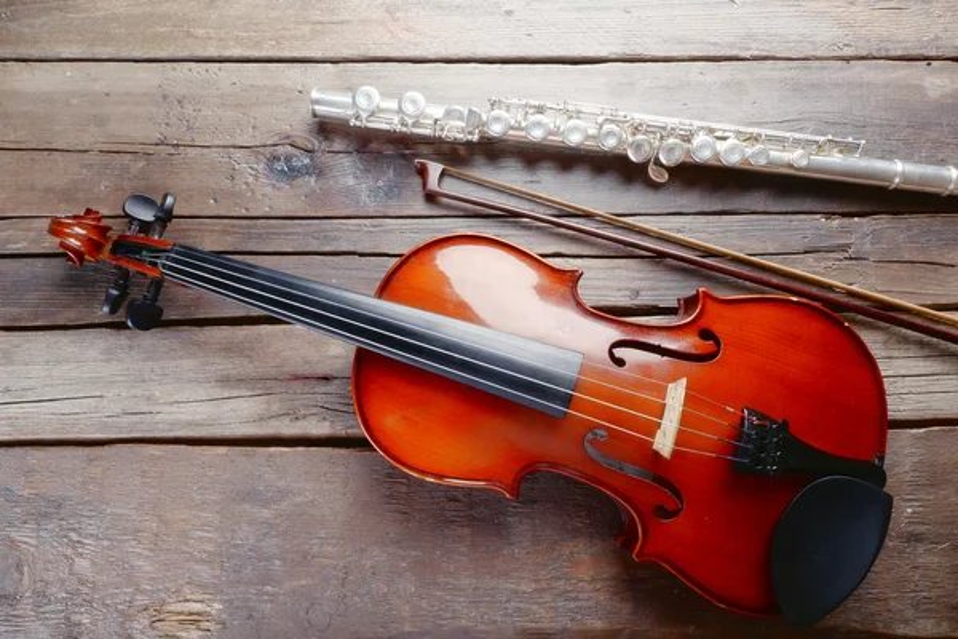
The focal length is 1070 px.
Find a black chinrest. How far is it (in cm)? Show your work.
Location: (826, 545)
Edge pixels: (786, 619), (862, 481)
Apparent size = sqrt((862 - 786)^2 + (619 - 481)^2) = 158 px
Actual size: about 10.1 cm
Depth = focal length * actual size / apparent size = 1070 * 10.1 / 158 = 68.4 cm
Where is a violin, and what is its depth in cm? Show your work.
Location: (593, 400)
Edge pixels: (56, 221), (886, 502)
Apparent size = sqrt((886 - 56)^2 + (502 - 221)^2) = 876 px
Actual size: about 57.1 cm
Depth = focal length * actual size / apparent size = 1070 * 57.1 / 876 = 69.7 cm
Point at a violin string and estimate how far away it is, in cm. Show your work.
Location: (532, 361)
Edge pixels: (144, 256), (743, 414)
Apparent size = sqrt((743 - 144)^2 + (414 - 256)^2) = 619 px
Actual size: about 40.1 cm
Depth = focal length * actual size / apparent size = 1070 * 40.1 / 619 = 69.3 cm
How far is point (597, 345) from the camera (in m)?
0.697
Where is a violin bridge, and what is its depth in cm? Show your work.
Location: (671, 419)
Edge pixels: (663, 456), (682, 377)
Apparent size = sqrt((682 - 663)^2 + (456 - 377)^2) = 81 px
Actual size: about 5.2 cm
Depth = focal length * actual size / apparent size = 1070 * 5.2 / 81 = 68.7 cm
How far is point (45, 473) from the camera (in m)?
0.778
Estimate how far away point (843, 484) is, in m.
0.678
